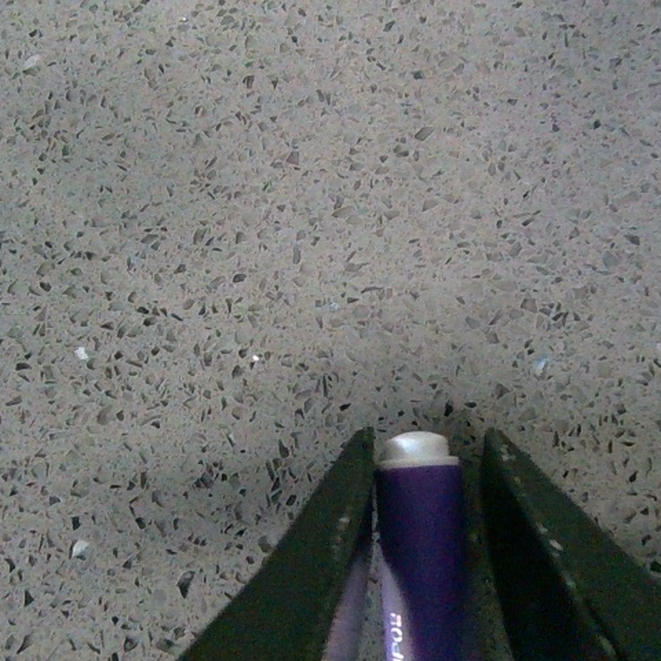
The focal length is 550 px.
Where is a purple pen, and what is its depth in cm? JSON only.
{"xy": [420, 508], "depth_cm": 8.8}
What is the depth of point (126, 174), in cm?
12.9
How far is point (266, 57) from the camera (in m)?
0.14
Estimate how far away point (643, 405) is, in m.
0.10
